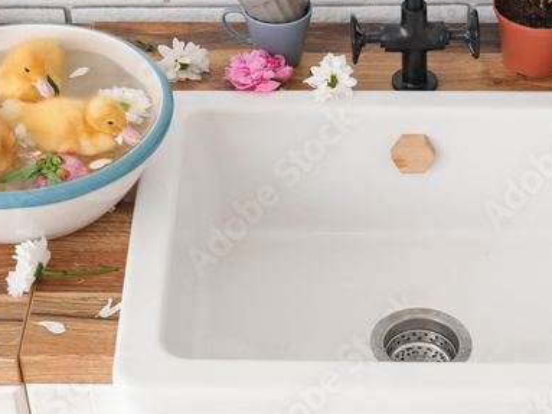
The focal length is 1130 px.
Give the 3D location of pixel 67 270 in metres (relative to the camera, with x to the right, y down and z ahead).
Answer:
(-0.21, 0.06, 1.19)

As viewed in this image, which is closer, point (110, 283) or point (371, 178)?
point (110, 283)

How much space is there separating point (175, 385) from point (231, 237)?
16.1 inches

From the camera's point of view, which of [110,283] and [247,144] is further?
[247,144]

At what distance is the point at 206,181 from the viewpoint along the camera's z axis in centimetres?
139

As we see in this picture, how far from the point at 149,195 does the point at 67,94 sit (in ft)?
0.50

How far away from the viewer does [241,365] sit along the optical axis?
105cm

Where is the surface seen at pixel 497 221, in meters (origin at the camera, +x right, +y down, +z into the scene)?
(0.28, 0.02, 1.41)

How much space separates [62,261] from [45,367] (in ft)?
0.45

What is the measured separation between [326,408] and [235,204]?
0.45 meters

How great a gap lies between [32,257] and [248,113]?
0.34m

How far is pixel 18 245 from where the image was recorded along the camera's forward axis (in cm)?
121

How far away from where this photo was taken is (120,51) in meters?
1.33

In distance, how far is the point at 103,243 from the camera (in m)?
1.22

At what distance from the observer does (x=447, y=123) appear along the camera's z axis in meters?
1.36

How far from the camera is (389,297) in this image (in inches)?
52.9

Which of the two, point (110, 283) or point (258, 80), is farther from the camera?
point (258, 80)

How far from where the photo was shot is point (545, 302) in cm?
132

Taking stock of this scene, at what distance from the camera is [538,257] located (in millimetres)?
1378

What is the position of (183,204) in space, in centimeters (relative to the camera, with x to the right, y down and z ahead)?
(-10, 0, 131)

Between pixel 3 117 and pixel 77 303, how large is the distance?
8.9 inches
